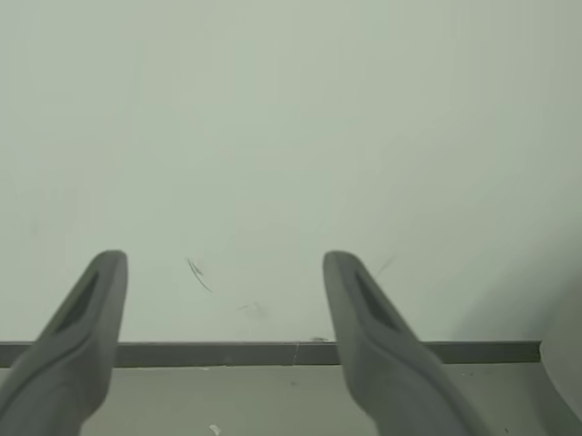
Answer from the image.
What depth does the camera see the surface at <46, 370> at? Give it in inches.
Around 2.9 inches
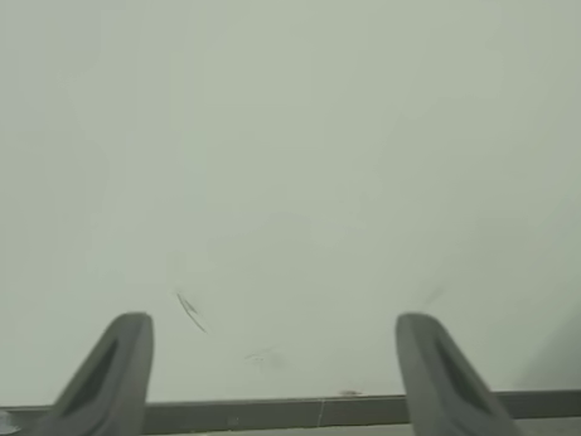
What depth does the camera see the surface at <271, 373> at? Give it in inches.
Around 25.9 inches
